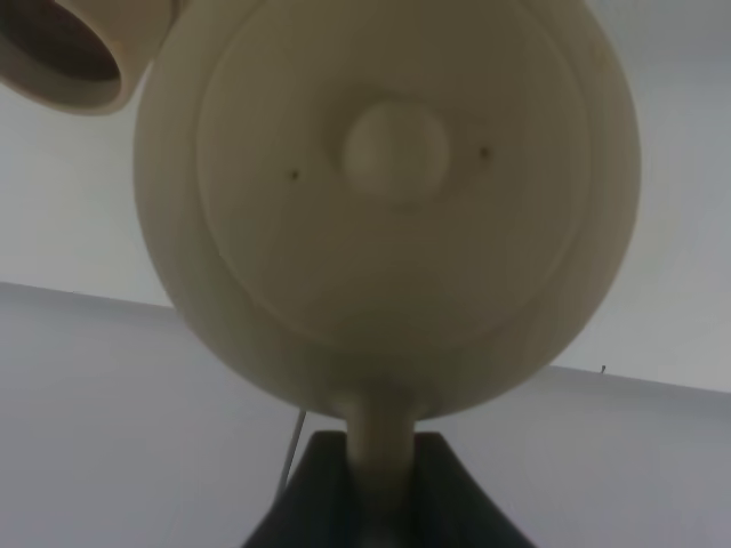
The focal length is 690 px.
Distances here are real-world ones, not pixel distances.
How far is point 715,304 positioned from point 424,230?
0.252 m

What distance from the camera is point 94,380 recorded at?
418 mm

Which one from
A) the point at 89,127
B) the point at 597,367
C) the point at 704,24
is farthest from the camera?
the point at 597,367

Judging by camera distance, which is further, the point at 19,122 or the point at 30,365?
the point at 30,365

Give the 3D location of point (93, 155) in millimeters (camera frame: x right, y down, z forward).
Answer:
(-114, -49, 294)

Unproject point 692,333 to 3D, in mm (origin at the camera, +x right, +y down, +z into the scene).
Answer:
(149, 28, 319)

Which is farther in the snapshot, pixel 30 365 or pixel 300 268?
pixel 30 365

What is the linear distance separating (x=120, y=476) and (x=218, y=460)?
62 millimetres

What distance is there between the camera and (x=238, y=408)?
1.285ft

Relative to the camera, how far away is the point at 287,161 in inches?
3.69

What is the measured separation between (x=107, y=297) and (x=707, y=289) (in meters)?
0.327

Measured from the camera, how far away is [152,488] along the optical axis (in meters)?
0.392

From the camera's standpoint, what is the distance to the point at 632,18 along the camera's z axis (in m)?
0.185

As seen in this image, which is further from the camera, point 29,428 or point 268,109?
point 29,428

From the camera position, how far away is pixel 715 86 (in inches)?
7.97

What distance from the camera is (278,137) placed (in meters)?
0.094

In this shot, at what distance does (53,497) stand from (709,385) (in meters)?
0.364

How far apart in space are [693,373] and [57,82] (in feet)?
0.993

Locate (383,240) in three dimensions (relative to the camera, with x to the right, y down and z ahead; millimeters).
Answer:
(3, -4, 94)

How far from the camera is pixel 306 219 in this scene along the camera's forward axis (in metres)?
0.094

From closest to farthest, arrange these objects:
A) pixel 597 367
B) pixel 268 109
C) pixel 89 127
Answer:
pixel 268 109, pixel 89 127, pixel 597 367

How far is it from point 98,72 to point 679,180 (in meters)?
0.193

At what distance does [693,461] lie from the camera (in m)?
0.333
